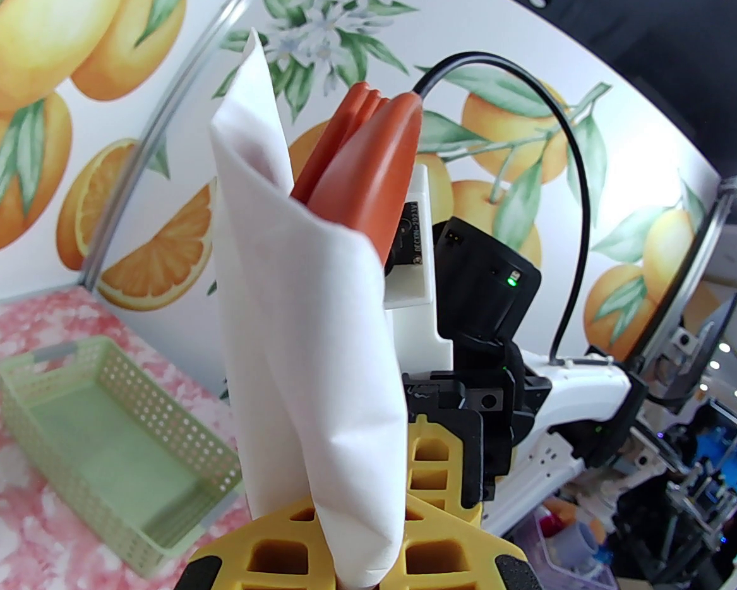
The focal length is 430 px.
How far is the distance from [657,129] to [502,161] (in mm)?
349

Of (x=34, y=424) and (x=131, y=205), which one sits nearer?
(x=34, y=424)

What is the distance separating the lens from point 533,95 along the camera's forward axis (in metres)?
0.65

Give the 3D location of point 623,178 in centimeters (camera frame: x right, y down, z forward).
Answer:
(46.8, -21.2, 64.9)

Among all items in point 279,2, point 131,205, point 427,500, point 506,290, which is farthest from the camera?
point 131,205

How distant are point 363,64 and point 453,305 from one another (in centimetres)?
60.6

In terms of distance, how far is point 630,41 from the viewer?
229.7cm

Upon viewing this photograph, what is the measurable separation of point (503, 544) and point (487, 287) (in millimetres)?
165

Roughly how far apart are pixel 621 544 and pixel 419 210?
12.758 feet

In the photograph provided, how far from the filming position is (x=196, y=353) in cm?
77.4

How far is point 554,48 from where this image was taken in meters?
0.62

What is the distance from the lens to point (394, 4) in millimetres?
640

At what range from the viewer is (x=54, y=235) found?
1.968 ft

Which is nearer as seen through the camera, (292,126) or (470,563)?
(470,563)

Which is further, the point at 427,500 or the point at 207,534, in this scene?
the point at 207,534

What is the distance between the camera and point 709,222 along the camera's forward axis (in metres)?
0.62

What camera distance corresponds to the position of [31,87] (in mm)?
370

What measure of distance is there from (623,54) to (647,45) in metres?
0.29

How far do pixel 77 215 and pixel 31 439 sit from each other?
1.564ft

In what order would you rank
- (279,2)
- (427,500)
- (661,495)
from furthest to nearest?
(661,495) > (279,2) > (427,500)

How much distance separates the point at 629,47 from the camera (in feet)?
7.74

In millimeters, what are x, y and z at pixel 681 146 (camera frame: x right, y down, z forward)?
(625, -294, 619)

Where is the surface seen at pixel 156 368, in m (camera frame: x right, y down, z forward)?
(-0.370, 0.129, 0.674)
